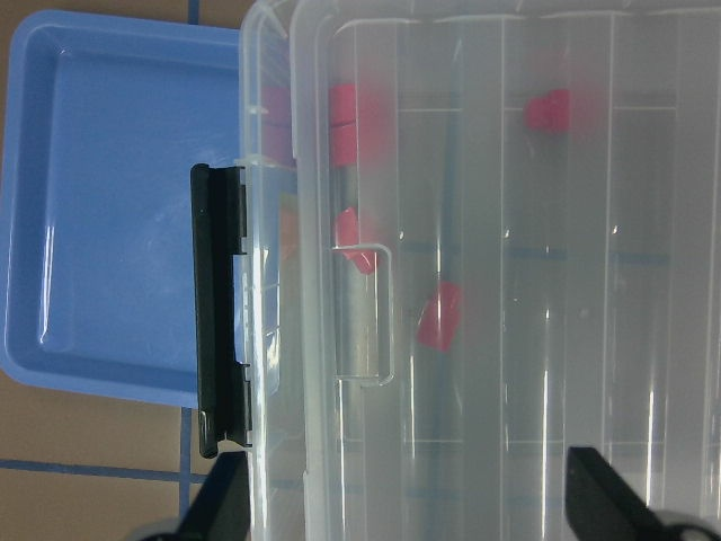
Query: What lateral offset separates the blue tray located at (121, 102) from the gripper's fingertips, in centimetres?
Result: left: 23.3
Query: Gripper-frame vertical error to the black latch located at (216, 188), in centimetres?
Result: up: 9.1
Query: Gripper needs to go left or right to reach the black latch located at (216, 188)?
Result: left
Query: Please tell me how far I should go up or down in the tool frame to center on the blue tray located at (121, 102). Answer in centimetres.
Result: up: 17.8
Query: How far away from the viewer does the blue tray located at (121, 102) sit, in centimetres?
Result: 47.3
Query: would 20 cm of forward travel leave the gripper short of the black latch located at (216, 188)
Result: No
